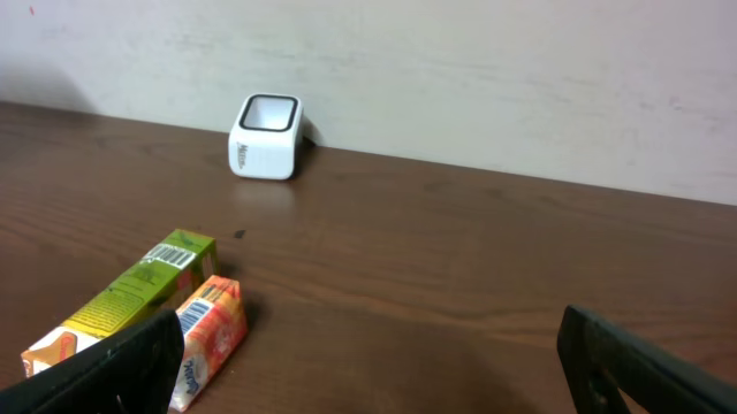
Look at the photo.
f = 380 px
Find the left/right offset of the white scanner relative to the tips of the gripper. No need to be exact. left: 13 cm
Compute the distance along the gripper's forward axis from the finger tips to the orange plastic-wrapped packet. No need to be exact. 12 cm
By how much, and which way, is the orange plastic-wrapped packet off to the side of the gripper? No need to be exact. left: 10 cm
How far forward along the gripper's axis does the white scanner sit relative to the gripper's fingertips? No need to be exact. 40 cm
